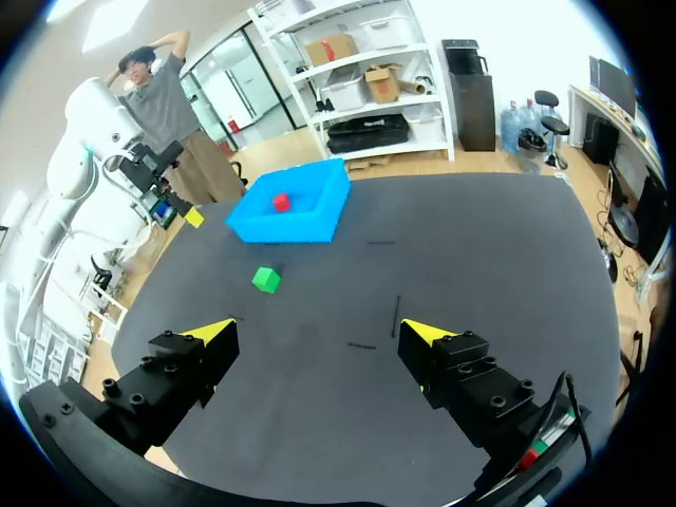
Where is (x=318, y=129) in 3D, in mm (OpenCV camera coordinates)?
(-75, -1135, 1959)

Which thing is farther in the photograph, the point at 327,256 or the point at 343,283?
the point at 327,256

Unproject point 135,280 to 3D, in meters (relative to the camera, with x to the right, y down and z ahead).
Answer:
(-2.683, 0.479, 2.277)

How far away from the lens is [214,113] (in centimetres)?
338.7

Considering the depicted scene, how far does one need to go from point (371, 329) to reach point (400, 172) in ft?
5.28

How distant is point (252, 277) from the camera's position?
0.41m

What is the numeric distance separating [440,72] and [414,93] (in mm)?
312

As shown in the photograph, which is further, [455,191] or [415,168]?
[415,168]

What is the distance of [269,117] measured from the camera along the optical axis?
3.37m

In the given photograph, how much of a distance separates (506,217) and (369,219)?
0.25 m

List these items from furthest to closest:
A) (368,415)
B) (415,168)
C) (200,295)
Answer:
1. (415,168)
2. (200,295)
3. (368,415)

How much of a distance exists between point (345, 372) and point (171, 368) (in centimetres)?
22.3

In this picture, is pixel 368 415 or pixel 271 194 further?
pixel 271 194

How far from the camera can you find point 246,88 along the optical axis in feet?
9.87

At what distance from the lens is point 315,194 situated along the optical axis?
1.651 feet

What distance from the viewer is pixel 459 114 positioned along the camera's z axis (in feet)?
4.35

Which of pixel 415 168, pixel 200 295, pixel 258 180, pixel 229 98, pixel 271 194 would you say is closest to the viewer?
pixel 200 295

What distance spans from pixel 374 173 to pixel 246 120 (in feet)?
10.04

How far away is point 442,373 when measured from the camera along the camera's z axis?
0.212 ft

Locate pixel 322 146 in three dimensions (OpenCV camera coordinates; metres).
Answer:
(-0.031, -0.885, 1.840)

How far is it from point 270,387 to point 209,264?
1.169ft

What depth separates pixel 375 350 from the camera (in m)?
0.24

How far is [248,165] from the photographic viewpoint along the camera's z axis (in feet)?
10.03
